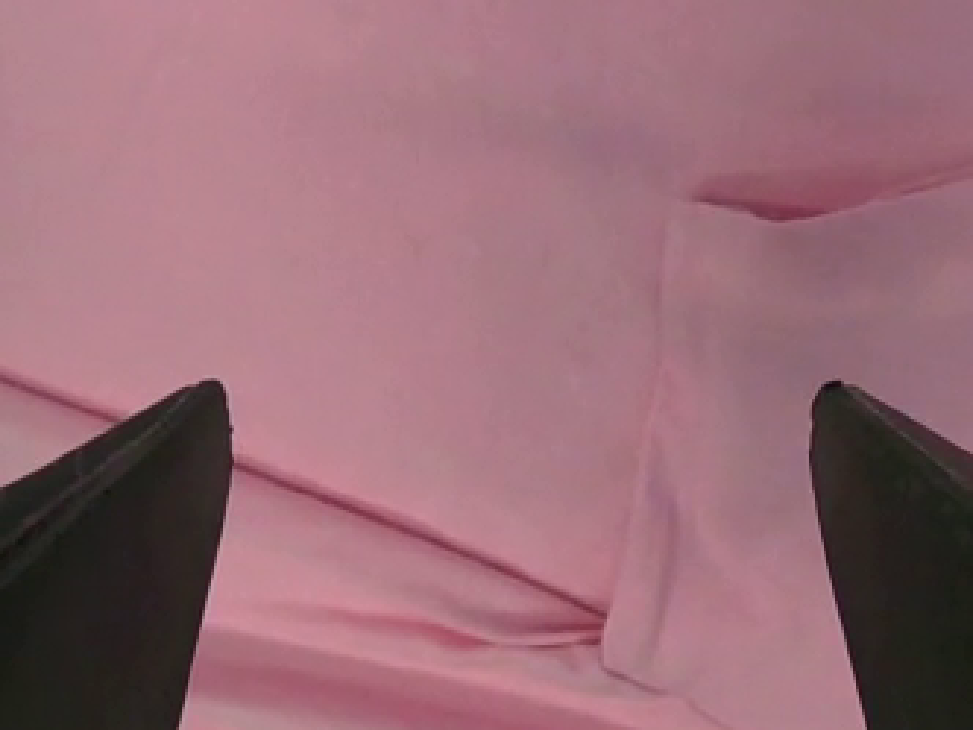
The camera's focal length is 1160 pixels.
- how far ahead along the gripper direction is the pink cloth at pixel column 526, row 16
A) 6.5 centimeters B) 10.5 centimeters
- B
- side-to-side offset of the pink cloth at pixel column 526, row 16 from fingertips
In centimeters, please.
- 0.1 centimeters to the right.
